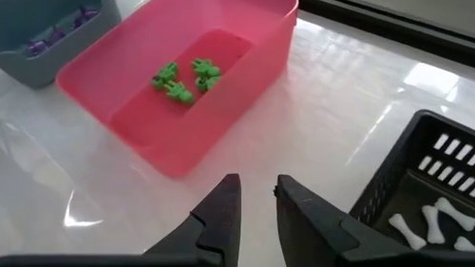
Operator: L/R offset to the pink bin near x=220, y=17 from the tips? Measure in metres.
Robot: Left: 0.026m.
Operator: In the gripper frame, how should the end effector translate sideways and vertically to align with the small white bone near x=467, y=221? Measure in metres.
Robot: Right: 0.142m and down: 0.066m.
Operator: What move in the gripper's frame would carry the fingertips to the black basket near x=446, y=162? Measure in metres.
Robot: Right: 0.130m, down: 0.030m and forward: 0.090m.
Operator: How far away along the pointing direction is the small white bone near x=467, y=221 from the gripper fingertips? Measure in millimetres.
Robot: Around 73mm.
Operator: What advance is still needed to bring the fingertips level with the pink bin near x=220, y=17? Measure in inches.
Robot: Around 10.5in.
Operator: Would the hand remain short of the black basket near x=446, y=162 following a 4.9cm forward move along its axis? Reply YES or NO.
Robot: YES.
